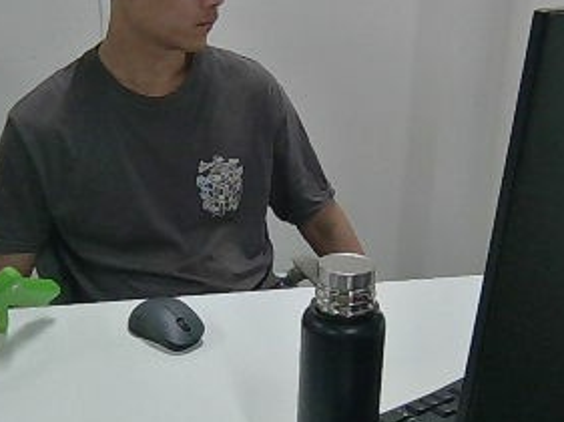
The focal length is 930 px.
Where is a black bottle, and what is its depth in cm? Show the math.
Position in the image: (344, 324)
Edge pixels: (300, 382), (378, 387)
Apparent size = √((378 - 300)² + (387 - 382)²) = 78 px
Real size ≈ 6.5 cm
Depth = focal length × real size / apparent size = 930 × 6.5 / 78 = 77.5 cm
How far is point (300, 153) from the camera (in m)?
1.528
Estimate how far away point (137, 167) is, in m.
1.416
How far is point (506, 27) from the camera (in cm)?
218.6
